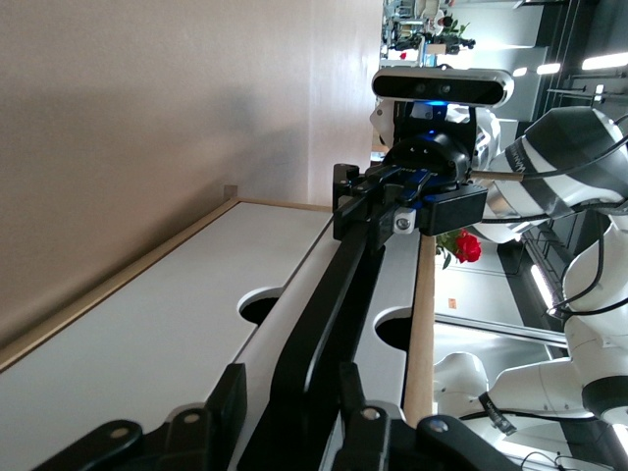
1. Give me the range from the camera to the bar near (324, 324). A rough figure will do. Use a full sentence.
The z-distance from the camera to the bar near (324, 324) is 167 millimetres.
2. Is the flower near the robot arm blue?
No, it's red.
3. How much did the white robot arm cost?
I can't tell the robot arm's price from the photo.
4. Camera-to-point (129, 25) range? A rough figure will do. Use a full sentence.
The z-distance from the camera to point (129, 25) is 235 millimetres.
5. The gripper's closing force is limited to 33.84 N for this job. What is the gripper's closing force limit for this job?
33.84 N
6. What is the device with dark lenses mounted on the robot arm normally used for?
Capturing images
